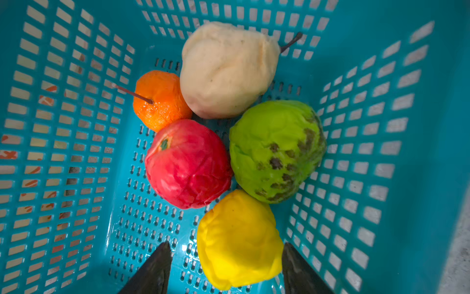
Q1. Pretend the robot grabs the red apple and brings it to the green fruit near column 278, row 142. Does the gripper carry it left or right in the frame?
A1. right

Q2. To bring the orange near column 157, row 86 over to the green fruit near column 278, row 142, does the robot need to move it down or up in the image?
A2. down

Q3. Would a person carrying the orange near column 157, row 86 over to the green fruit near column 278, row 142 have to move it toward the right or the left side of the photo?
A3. right

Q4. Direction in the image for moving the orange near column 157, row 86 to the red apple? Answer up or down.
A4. down

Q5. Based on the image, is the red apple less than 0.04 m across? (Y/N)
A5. N

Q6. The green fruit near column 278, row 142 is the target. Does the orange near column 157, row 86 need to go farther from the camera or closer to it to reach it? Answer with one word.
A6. closer

